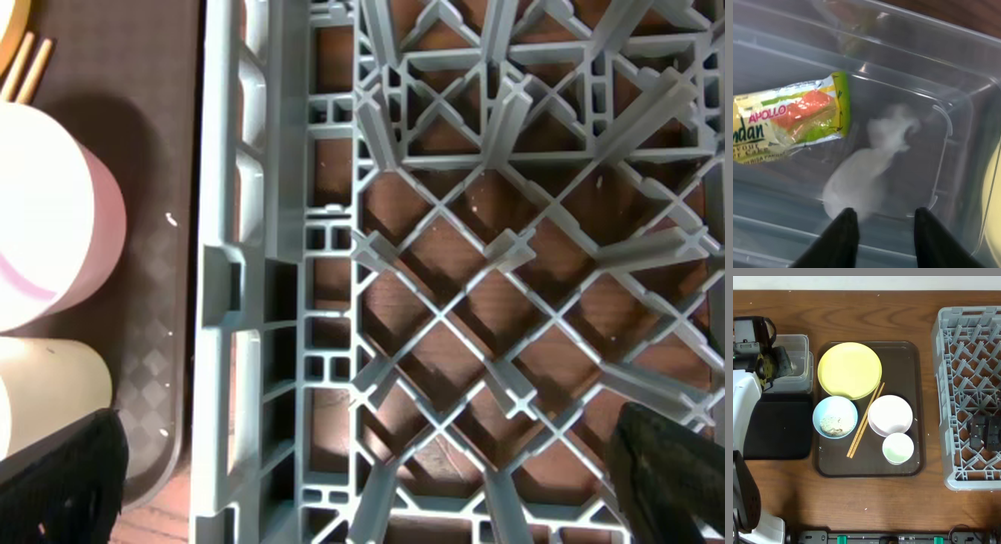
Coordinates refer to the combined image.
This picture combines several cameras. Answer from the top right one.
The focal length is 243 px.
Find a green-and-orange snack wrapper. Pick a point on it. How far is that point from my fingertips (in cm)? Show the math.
Where the fingertips would meet: at (880, 220), depth ≈ 9.5 cm
Green-and-orange snack wrapper: at (766, 119), depth ≈ 19.0 cm
Forward = object depth - fingertip depth = 19.0 - 9.5 = 9.5 cm
Right of the fingertips ≈ -9.1 cm
Down from the fingertips ≈ -4.6 cm
Straight-line distance = √(forward² + right² + down²) = √(9.5² + (-9.1)² + (-4.6)²) = 13.9 cm
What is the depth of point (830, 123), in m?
0.196
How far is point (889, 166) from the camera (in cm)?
21.4
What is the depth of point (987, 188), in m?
0.216
